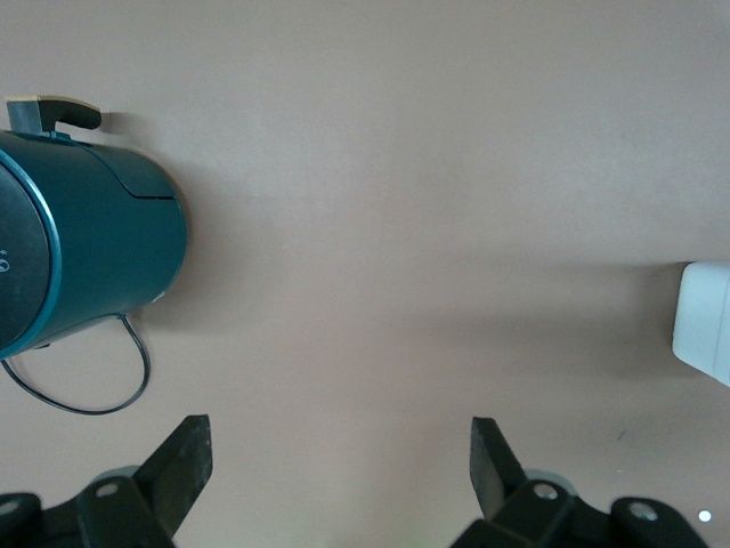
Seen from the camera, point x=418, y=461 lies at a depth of 26 inches.
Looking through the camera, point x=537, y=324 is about 25 inches away.
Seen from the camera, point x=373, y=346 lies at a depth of 25 inches.
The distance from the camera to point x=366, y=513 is 27 inches.
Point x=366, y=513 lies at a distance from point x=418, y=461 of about 5 inches.
